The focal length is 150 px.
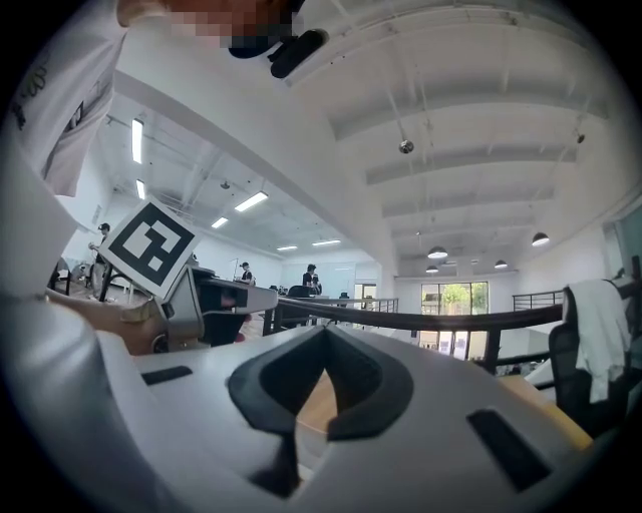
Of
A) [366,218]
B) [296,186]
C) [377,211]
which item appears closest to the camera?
[296,186]

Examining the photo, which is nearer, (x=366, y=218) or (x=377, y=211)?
(x=366, y=218)

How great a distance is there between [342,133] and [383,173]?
4.387ft

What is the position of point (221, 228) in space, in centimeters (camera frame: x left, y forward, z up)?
(368.7, 473.7, 85.2)

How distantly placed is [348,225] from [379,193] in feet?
5.705

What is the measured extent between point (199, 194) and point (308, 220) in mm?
3506

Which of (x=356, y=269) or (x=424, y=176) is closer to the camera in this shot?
(x=424, y=176)

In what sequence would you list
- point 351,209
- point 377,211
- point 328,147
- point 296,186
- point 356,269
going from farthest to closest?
point 356,269 > point 377,211 > point 351,209 > point 328,147 > point 296,186

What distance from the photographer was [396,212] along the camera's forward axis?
391.1 centimetres

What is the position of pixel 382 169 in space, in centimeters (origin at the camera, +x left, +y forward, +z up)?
(-123.0, 287.5, 177.2)

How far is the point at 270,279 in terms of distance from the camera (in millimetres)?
5548

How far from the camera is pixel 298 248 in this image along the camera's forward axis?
230.92 inches

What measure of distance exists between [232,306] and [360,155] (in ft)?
10.506

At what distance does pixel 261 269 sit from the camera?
17.737 ft

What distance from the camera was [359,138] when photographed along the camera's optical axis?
2.201 meters

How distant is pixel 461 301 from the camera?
4204mm

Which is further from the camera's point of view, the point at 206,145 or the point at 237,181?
the point at 237,181

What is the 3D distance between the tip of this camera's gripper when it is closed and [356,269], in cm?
513.8

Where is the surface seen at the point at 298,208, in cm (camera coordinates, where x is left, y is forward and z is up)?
(78.2, 433.7, 130.2)

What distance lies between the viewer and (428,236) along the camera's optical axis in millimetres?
4470

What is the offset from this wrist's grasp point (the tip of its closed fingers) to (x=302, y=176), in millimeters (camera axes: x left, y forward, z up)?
(246, 1481, 910)

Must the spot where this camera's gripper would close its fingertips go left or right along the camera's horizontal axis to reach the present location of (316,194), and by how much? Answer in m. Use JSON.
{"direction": "left", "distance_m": 0.097}

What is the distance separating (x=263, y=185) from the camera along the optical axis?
10.911 ft

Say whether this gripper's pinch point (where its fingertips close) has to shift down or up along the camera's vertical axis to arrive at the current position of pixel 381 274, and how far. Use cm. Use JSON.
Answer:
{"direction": "down", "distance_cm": 63.5}

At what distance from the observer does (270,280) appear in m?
5.542

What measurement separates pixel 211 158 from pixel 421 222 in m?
5.591

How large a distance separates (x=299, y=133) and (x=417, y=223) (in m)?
4.140
